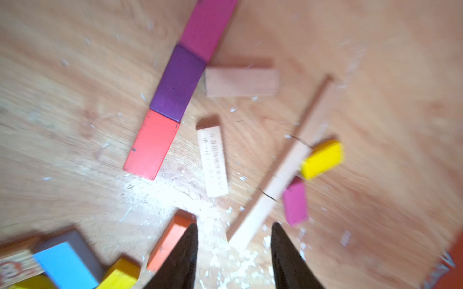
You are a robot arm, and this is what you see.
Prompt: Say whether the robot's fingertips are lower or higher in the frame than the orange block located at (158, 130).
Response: lower

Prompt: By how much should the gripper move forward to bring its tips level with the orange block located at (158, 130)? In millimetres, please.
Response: around 81 millimetres

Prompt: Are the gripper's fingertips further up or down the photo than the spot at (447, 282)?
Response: up

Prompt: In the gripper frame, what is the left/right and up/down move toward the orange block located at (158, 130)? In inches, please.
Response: 2.9 inches to the left; 1.0 inches up

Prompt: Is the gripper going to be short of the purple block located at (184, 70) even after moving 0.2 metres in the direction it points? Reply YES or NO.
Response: NO

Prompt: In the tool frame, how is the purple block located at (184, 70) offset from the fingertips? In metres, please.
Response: 0.047 metres to the left; 0.074 metres up; 0.100 metres forward

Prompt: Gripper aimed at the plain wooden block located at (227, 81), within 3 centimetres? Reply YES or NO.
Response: NO

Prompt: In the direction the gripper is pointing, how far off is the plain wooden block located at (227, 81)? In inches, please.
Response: around 4.4 inches

